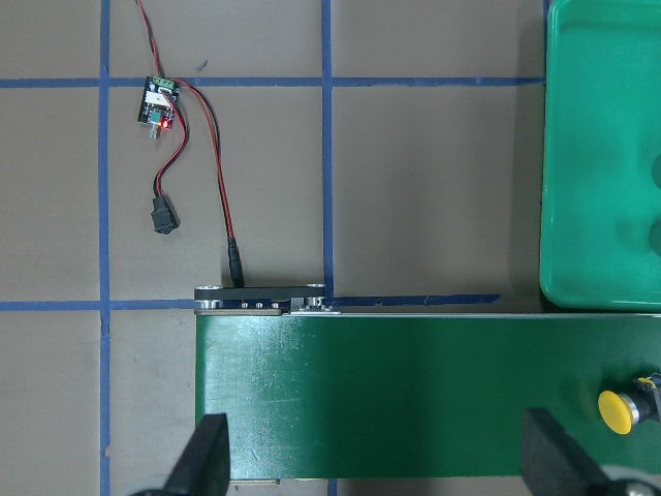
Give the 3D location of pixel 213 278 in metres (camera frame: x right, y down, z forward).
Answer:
(-0.130, 0.031, 0.501)

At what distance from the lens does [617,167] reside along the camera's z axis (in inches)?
20.02

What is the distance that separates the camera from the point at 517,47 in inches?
19.44

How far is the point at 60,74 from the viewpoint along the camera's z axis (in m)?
0.48

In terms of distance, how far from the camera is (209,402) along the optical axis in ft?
1.37

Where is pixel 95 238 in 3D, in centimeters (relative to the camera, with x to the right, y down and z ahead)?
(-25.0, -1.1, 49.5)

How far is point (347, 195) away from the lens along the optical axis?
1.641 ft

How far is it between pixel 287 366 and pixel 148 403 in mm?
188

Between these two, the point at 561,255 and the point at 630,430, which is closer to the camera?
the point at 630,430

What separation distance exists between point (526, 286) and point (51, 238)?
494 millimetres

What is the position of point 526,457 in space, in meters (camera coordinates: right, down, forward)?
(0.054, 0.060, 0.139)

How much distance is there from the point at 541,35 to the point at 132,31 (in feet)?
1.36

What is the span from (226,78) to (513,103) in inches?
11.61

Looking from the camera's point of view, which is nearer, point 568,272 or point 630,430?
point 630,430

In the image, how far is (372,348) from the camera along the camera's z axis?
0.42 metres

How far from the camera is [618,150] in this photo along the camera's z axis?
0.51 metres

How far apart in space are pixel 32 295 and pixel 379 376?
1.197ft

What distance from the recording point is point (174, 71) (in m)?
0.49

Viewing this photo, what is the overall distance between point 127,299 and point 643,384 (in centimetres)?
49.1

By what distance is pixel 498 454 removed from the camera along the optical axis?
0.43m
